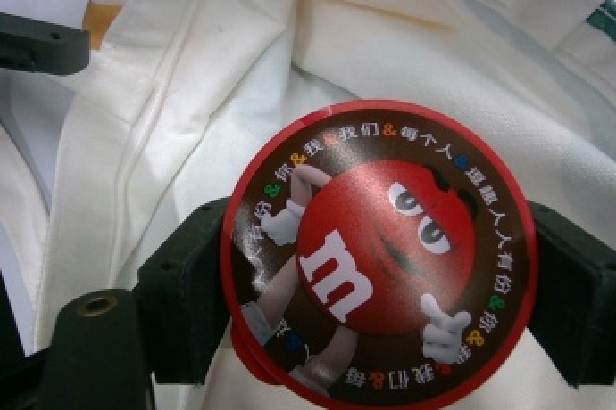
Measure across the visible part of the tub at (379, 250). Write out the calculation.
Real size ≈ 6.5 cm
Edges: (222, 254), (534, 254)
Size in pixels = 534 - 222 = 312 px
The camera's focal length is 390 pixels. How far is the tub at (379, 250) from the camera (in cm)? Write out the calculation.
Distance from the camera = focal length * real size / size in pixels = 390 * 6.5 / 312 = 8.1 cm
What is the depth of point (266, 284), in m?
0.079
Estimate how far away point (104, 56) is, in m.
0.185
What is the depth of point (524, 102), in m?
0.158
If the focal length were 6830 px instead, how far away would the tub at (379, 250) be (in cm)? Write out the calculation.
Distance from the camera = focal length * real size / size in pixels = 6830 * 6.5 / 312 = 142.3 cm
